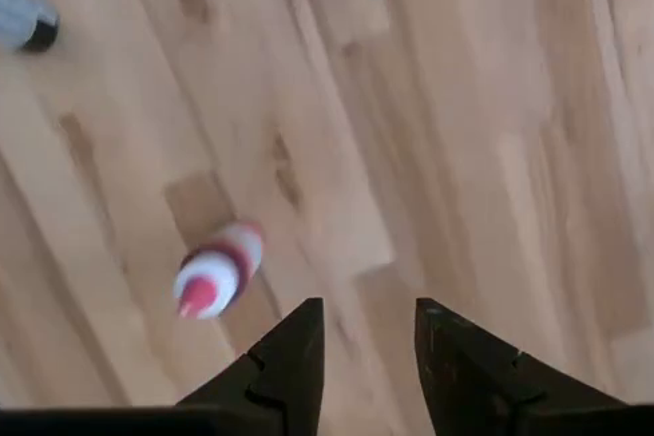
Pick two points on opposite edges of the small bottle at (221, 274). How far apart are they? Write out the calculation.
Real size ≈ 3.1 cm
Edges: (197, 247), (238, 293)
Size in the image = √((238 - 197)² + (293 - 247)²) = 62 px
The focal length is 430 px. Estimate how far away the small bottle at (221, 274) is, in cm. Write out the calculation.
Distance from the camera = focal length × real size / size in the image = 430 × 3.1 / 62 = 21.5 cm
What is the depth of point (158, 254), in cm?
29.7
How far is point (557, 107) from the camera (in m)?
0.278
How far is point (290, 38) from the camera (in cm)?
26.8
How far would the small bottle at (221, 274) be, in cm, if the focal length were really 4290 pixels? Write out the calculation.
Distance from the camera = focal length × real size / size in the image = 4290 × 3.1 / 62 = 214.5 cm
